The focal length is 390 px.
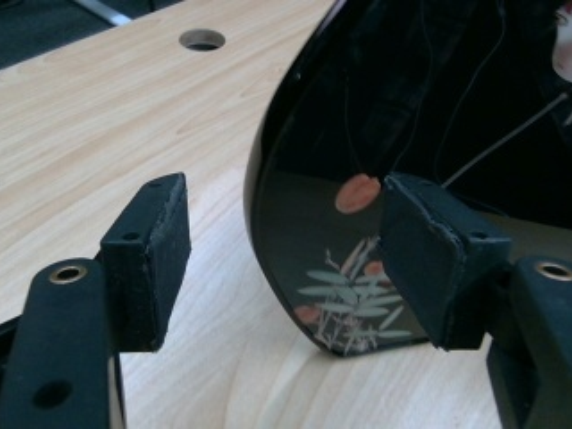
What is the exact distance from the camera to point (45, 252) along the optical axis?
0.228 metres

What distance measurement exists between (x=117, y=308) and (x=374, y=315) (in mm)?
141

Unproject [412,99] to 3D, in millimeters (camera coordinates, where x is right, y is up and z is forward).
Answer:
(40, 36, 126)

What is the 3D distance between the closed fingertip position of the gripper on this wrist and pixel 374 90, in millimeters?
46

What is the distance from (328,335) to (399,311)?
0.121ft

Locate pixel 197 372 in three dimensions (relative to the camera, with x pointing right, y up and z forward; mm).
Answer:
(-46, -82, 197)

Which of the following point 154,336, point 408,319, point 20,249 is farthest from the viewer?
point 20,249

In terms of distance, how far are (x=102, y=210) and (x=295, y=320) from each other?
158 mm

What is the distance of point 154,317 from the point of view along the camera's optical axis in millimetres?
77

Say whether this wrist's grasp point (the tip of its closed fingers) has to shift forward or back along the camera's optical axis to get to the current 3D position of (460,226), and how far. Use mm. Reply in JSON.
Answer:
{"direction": "back", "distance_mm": 29}

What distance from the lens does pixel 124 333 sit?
77mm

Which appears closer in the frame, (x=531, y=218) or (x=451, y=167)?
(x=451, y=167)

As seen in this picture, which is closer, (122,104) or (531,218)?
(531,218)

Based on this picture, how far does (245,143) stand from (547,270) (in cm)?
26.3

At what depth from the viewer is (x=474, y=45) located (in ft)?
0.396

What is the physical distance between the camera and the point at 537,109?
0.139 metres

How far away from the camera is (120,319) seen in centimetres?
7.5

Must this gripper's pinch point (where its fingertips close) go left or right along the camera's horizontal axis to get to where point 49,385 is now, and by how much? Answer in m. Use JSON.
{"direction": "left", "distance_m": 0.028}

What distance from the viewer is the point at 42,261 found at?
0.736 ft

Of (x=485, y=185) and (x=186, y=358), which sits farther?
(x=186, y=358)

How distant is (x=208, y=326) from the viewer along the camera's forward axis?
0.701ft

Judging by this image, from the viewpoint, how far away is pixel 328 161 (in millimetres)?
129

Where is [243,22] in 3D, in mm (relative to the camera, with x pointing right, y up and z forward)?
(-49, 223, 447)

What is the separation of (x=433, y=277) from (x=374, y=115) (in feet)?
0.200

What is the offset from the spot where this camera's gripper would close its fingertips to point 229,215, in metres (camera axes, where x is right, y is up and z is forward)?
(-0.036, -0.005, 0.157)

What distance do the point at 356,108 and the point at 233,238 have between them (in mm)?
151

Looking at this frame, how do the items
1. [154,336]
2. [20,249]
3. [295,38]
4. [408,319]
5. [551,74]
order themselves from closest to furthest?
[154,336]
[551,74]
[408,319]
[20,249]
[295,38]
